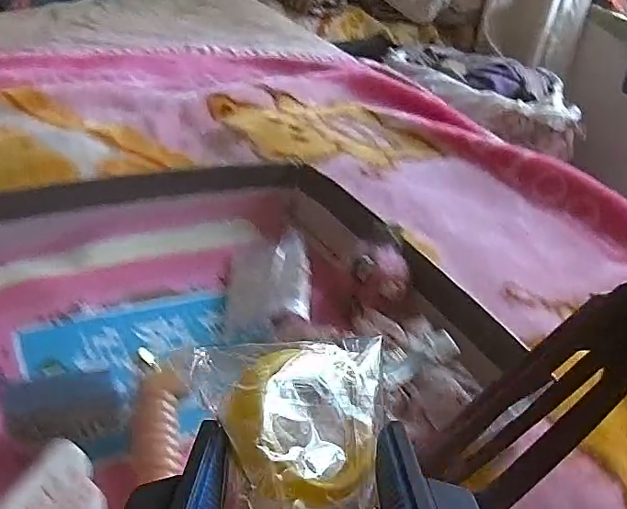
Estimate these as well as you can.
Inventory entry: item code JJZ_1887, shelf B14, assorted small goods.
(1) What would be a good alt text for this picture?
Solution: A gripper holds a clear-wrapped yellow item over a shallow box of small items on a pink patterned blanket.
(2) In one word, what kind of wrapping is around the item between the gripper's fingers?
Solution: Plastic
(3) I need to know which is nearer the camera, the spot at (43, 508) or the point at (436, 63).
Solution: The spot at (43, 508).
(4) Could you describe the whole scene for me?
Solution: A gripper holds a yellow item in a clear wrapper above a shallow, dark-edged box of assorted small things, including something flat and blue with white markings. The box rests on a pink blanket with yellow-orange patterns. More fabric and bundled items are in the background, and a dark slatted object sticks in from the right.
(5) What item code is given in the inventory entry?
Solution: The item code is JJZ_1887.
